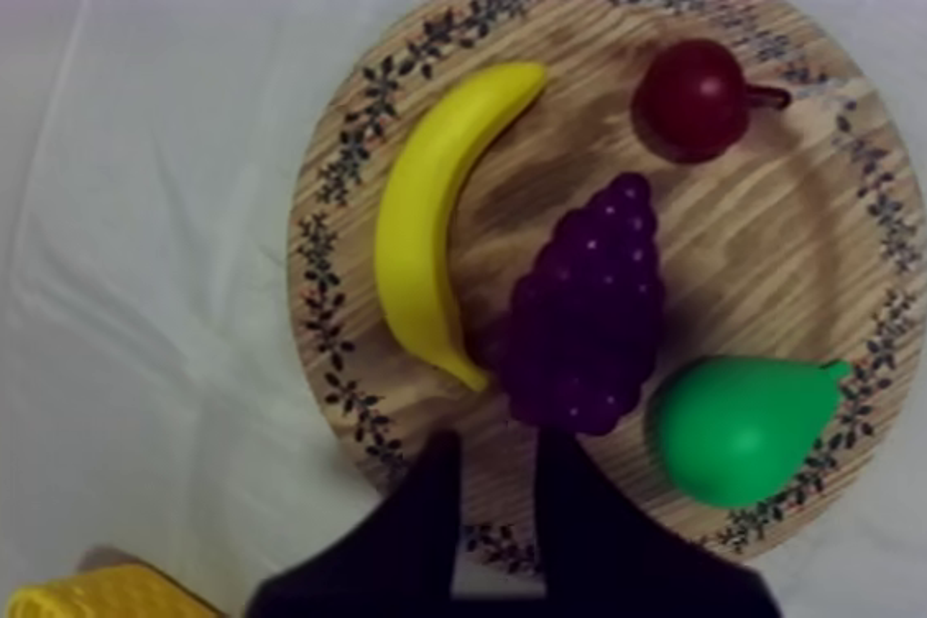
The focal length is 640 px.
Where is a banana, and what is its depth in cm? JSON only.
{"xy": [484, 104], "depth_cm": 27.0}
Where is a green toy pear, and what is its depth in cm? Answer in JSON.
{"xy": [743, 411], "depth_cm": 24.0}
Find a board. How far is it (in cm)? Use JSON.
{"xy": [794, 217], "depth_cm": 27.5}
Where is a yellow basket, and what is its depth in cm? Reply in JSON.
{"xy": [107, 589], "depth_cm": 33.2}
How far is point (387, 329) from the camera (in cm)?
32.3
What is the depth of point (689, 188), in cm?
28.6
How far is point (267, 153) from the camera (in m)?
0.332
